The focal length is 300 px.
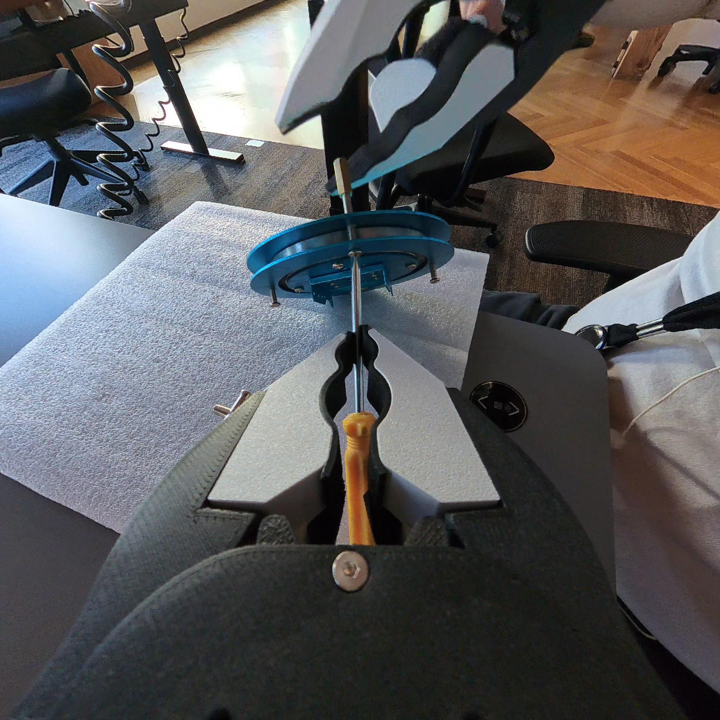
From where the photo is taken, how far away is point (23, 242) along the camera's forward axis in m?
0.301

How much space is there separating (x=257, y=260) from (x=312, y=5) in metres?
0.514

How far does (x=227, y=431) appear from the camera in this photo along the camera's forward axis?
3.20 inches

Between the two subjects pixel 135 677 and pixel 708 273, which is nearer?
pixel 135 677

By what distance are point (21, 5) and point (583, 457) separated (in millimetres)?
1576

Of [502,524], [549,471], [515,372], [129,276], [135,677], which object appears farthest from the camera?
[129,276]

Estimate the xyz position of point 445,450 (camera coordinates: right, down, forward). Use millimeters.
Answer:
(21, 23, 75)

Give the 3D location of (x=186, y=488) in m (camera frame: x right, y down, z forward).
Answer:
(-0.039, 0.029, 0.067)

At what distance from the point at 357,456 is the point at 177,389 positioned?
0.145m

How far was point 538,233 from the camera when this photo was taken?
1.377 feet

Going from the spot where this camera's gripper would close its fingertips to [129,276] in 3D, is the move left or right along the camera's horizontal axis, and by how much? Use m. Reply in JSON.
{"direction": "left", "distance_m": 0.204}

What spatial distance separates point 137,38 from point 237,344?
440.3 centimetres

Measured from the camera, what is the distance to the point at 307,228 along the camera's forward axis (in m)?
0.130

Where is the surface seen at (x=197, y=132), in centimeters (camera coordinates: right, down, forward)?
(-95.0, -132.6, 176.5)

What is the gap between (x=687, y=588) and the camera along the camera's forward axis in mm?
166

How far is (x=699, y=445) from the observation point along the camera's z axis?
0.163 metres

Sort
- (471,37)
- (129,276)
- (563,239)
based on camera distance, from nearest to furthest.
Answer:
(471,37) < (129,276) < (563,239)

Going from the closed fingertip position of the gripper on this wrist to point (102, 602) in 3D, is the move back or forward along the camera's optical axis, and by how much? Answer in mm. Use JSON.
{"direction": "back", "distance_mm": 103}

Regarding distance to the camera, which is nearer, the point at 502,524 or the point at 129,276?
the point at 502,524

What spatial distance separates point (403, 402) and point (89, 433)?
0.696 feet

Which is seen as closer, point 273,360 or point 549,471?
point 549,471

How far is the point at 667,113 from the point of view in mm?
2003

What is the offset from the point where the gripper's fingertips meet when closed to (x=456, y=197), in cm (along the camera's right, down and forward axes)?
(27.3, -44.2, 69.7)

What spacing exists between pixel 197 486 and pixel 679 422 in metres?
0.242

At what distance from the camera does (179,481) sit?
0.069m

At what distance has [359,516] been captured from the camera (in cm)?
13.4

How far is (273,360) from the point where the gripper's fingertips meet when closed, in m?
0.088
